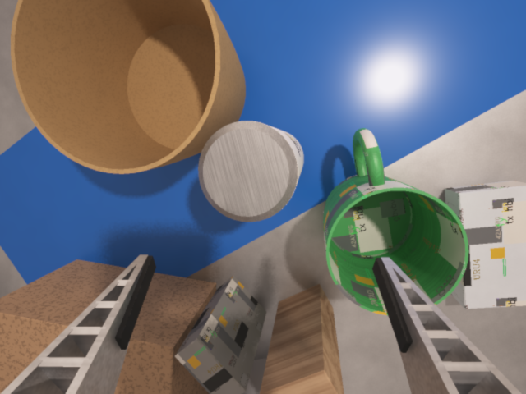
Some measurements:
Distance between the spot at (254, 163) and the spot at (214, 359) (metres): 0.15 metres
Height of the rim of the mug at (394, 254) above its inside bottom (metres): 0.10 metres
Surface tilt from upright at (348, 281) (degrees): 0°
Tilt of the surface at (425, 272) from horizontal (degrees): 90°
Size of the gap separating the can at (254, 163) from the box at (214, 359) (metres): 0.10 metres
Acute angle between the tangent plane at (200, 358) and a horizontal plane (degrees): 0°
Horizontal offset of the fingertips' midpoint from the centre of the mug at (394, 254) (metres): 0.07 metres
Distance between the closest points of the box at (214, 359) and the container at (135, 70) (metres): 0.12 metres
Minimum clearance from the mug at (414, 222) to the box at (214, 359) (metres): 0.10 metres
